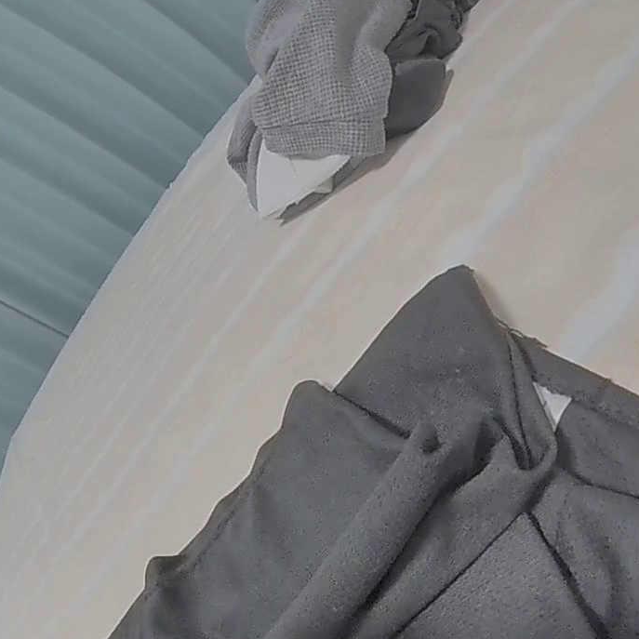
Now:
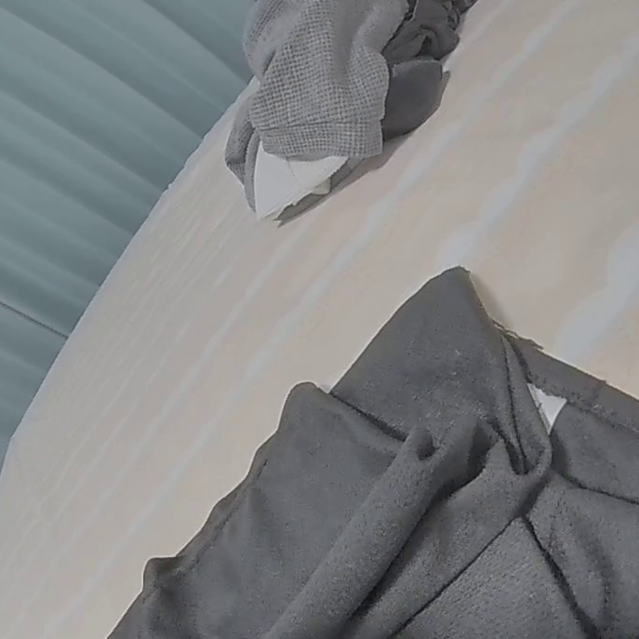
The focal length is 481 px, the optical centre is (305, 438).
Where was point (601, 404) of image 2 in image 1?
[606, 402]
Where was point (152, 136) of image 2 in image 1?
[154, 135]
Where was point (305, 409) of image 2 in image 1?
[308, 407]
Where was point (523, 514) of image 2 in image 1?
[528, 511]
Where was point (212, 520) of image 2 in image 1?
[215, 518]
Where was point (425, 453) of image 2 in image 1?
[430, 448]
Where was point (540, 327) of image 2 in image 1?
[545, 326]
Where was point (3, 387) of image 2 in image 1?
[4, 386]
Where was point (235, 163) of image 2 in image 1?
[237, 161]
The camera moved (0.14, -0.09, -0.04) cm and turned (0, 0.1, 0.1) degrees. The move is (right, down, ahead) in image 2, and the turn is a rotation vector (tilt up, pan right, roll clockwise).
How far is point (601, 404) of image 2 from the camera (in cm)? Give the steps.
Match in image 1: (606, 402)
Lens distortion: too large to triangulate
Estimated depth: about 12.2 cm
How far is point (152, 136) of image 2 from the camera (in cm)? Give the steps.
Match in image 1: (154, 135)
Lens distortion: too large to triangulate
Estimated depth: about 119.9 cm
